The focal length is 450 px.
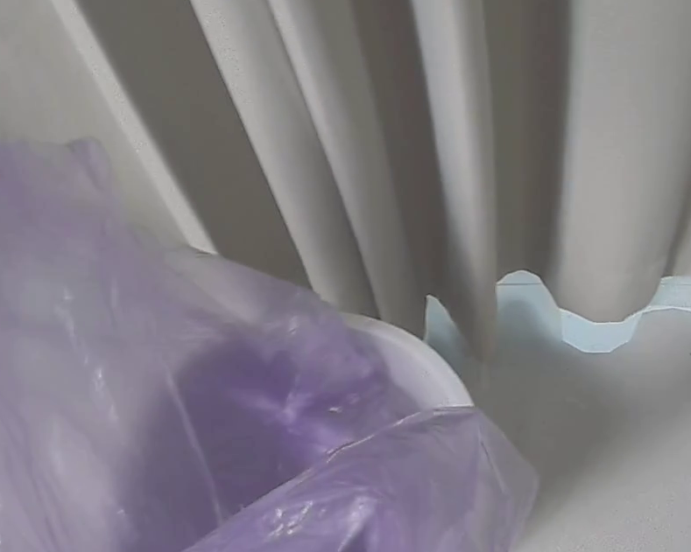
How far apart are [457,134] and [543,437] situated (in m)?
0.335

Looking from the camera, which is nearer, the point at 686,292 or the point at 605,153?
the point at 605,153

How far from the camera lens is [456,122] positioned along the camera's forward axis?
0.323 meters

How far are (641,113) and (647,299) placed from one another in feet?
0.805

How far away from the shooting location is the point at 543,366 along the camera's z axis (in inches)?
20.51

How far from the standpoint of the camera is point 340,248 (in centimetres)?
43.1

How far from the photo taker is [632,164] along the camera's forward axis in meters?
0.368

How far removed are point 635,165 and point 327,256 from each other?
297 millimetres

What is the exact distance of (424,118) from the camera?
400 millimetres

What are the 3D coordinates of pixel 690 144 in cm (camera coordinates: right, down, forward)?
(30.9, -13.4, 35.4)

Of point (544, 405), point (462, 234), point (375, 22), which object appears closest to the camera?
point (375, 22)

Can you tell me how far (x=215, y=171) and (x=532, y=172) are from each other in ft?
1.013

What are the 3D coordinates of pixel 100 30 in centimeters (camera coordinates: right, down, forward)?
(-17.8, -19.0, 30.1)

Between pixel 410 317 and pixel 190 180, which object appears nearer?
pixel 190 180

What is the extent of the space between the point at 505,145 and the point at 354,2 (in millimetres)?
192

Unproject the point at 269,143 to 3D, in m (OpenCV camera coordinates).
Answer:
(-0.060, -0.106, 0.359)

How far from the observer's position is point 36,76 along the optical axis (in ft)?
1.293

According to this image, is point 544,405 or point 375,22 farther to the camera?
point 544,405

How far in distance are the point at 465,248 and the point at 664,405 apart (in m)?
0.309

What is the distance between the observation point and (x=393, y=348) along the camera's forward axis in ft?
0.913

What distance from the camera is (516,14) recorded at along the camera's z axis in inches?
12.85

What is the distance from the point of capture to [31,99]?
403 millimetres

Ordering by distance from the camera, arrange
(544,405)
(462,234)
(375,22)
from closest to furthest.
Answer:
1. (375,22)
2. (462,234)
3. (544,405)
